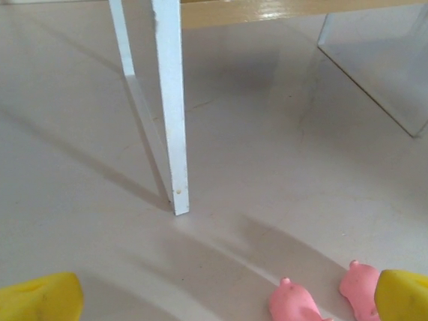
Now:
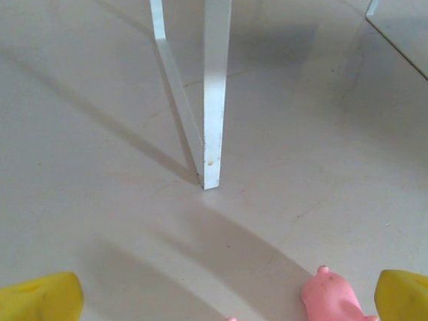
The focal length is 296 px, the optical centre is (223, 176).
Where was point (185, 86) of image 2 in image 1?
[155, 119]
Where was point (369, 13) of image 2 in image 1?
[320, 42]
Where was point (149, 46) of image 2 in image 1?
[119, 83]
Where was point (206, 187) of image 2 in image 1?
[177, 213]
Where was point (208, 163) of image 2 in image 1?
[176, 192]
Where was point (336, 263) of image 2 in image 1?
[299, 274]
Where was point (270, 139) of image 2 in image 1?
[235, 163]
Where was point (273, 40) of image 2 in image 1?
[235, 71]
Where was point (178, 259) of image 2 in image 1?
[154, 282]
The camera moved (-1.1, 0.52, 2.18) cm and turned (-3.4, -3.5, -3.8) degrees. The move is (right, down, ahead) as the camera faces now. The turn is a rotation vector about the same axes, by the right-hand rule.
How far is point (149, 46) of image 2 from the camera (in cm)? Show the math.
Same point in image 1: (119, 83)
Lens distortion: small
With the camera's turn undone = (119, 83) rotated by (3.4, 3.5, 3.8) degrees = (144, 59)
Shift in y = 59 - 46 = 13 px
Pixels from centre = 59 - 176 = -117 px
Depth = (focal length * move down - pixels from centre * move ahead) / shift = (296 * 0.52 - (-117) * 2.18) / 13 = (153.92 - (-255.06)) / 13 = 408.98 / 13 = 31.5 cm
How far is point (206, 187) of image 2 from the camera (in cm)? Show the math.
Same point in image 1: (177, 213)
Lens distortion: small
With the camera's turn undone = (177, 213) rotated by (3.4, 3.5, 3.8) degrees = (194, 193)
Shift in x = 194 - 206 = -12 px
Pixels from centre = 194 - 223 = -29 px
Depth = (focal length * move right - pixels from centre * move ahead) / shift = (296 * (-1.1) - (-29) * 2.18) / (-12) = (-325.6 - (-63.22)) / (-12) = -262.38 / (-12) = 21.9 cm
